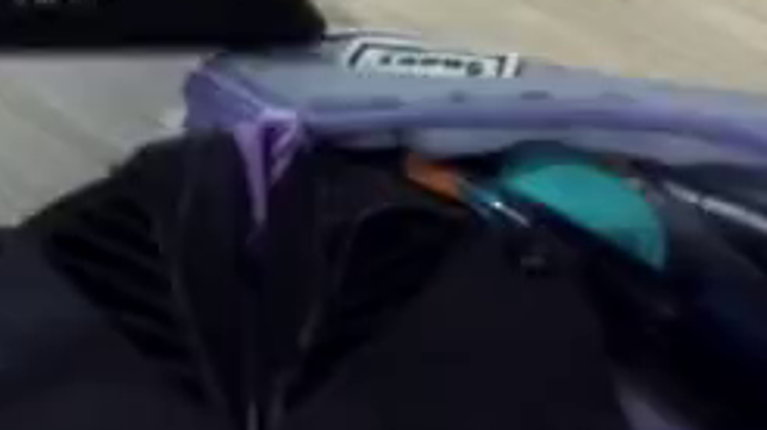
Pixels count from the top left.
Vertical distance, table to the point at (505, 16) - 0.0 in
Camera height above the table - 12.1 in
